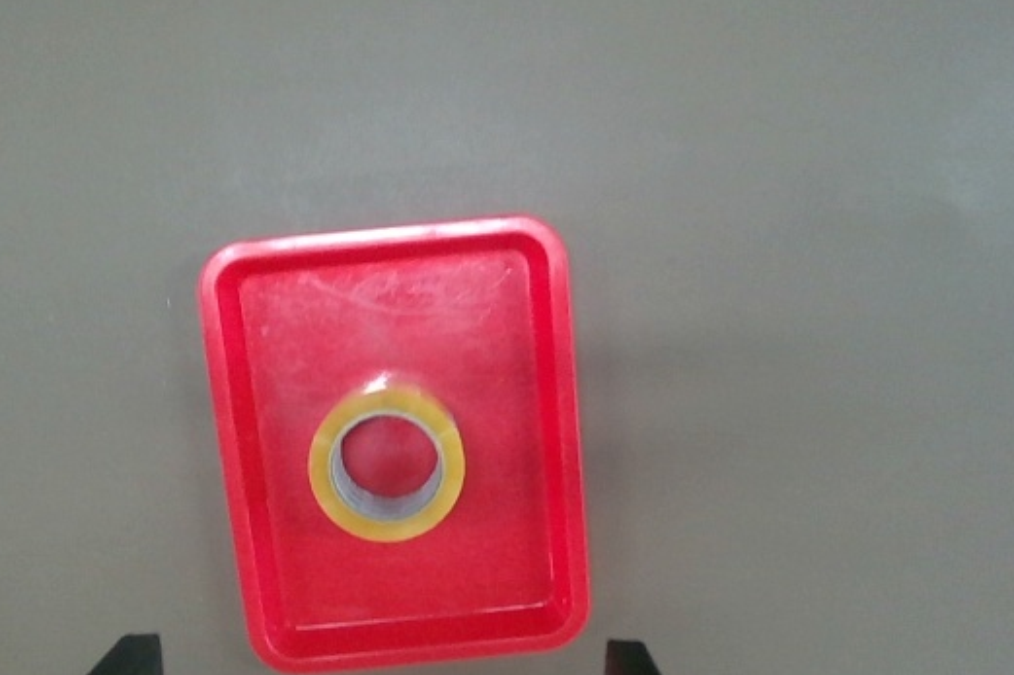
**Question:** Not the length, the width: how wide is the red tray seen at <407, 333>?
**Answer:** 26.2 cm

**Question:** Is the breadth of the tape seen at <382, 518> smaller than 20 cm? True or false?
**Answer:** true

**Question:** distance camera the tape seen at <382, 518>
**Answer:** 54.7 cm

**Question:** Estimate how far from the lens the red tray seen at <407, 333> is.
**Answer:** 57.2 cm

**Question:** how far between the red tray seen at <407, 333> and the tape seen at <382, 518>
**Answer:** 13.9 cm

